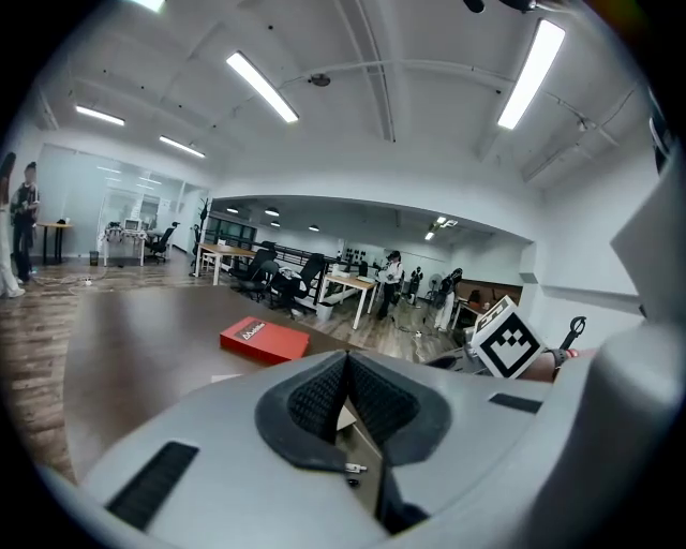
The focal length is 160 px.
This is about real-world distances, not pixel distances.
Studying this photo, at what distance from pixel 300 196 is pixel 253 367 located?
3037 millimetres

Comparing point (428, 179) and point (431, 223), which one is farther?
point (431, 223)

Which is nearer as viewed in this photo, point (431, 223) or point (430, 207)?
point (430, 207)

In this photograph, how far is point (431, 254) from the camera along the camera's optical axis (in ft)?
14.320

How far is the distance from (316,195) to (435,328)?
368.1 centimetres

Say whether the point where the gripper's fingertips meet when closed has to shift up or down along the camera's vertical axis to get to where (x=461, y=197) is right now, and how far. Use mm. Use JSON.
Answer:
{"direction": "up", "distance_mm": 1185}

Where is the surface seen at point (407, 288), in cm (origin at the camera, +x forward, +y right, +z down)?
(461.5, 192.5, 42.7)

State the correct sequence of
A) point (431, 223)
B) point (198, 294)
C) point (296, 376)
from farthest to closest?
point (431, 223)
point (198, 294)
point (296, 376)

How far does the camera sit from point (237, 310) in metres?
0.644

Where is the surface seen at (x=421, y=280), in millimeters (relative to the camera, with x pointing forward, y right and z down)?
(4491, 2317, 169)

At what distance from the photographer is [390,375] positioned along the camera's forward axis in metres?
0.069

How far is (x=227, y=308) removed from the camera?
630 millimetres

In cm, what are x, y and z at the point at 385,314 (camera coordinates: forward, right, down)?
(329.1, 88.6, 84.6)

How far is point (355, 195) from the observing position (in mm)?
2426

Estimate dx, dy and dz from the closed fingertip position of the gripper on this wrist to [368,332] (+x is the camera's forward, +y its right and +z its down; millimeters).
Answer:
(2322, 382, 862)

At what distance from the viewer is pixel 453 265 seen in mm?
4175

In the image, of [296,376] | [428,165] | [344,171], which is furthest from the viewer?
[344,171]

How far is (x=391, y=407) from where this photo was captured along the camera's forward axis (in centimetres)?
6.2

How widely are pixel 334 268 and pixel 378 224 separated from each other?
2689mm

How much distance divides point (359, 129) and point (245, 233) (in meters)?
4.456

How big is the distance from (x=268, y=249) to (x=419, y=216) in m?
4.113

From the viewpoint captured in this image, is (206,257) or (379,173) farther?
(206,257)

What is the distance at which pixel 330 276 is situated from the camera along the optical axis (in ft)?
8.487

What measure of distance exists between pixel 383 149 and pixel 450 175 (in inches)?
45.67

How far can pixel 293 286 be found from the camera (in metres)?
2.373

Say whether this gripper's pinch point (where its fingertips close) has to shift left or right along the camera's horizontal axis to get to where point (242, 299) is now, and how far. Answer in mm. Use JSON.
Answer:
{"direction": "left", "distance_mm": 542}

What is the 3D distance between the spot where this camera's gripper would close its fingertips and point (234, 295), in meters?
0.913
